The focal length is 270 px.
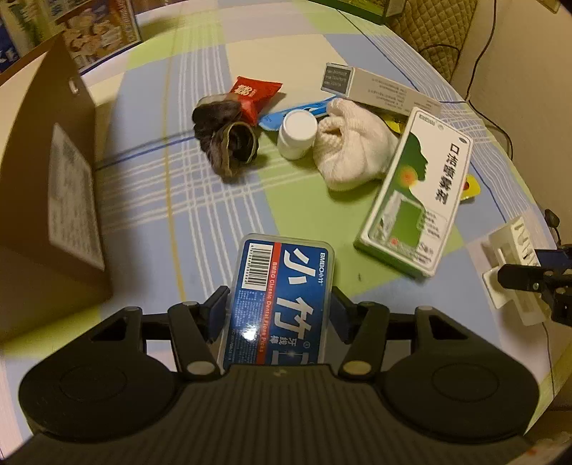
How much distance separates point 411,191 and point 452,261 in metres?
0.079

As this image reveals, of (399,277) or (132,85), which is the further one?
(132,85)

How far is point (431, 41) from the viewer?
21.63 inches

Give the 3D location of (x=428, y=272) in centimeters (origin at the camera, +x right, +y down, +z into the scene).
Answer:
(9.4, 2.9, 14.8)

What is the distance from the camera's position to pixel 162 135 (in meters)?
0.228

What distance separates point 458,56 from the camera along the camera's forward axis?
595mm

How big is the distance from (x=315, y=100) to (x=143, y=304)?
0.799 feet

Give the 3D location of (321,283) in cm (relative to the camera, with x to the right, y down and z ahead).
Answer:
(2.2, 3.0, 13.7)

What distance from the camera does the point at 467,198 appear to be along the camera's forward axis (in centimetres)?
20.9

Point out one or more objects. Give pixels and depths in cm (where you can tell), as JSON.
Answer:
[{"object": "white bottle", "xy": [297, 134], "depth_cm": 17.5}, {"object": "long grey-white box", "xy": [375, 88], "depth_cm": 18.0}, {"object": "open cardboard box", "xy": [47, 179]}, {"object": "green-and-white medicine box", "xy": [418, 193], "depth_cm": 15.8}, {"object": "red packet", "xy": [256, 95], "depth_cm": 22.2}, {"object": "blue packet", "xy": [272, 121], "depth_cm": 22.7}]

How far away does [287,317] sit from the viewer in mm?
130

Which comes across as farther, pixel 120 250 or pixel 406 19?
pixel 406 19

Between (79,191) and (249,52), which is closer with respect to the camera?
(79,191)

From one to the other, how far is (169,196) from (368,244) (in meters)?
0.154

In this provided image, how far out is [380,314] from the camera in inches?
3.61

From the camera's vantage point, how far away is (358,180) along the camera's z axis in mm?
176

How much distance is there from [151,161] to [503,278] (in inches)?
12.06

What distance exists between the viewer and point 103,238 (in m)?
0.184
